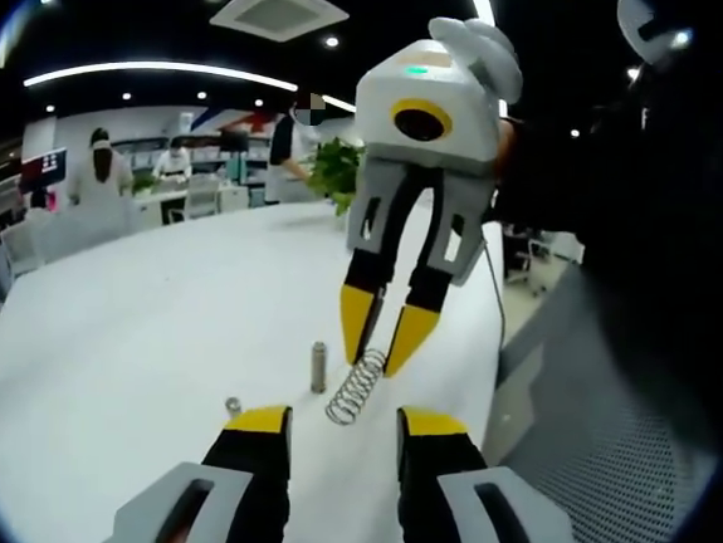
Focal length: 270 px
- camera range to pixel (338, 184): 87.0 centimetres
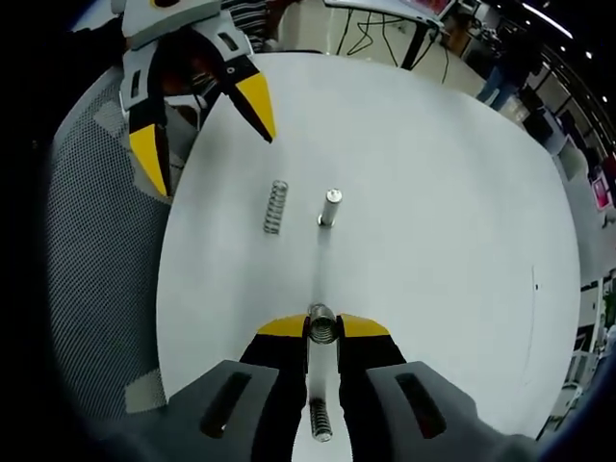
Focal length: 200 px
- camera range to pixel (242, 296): 17.3 centimetres
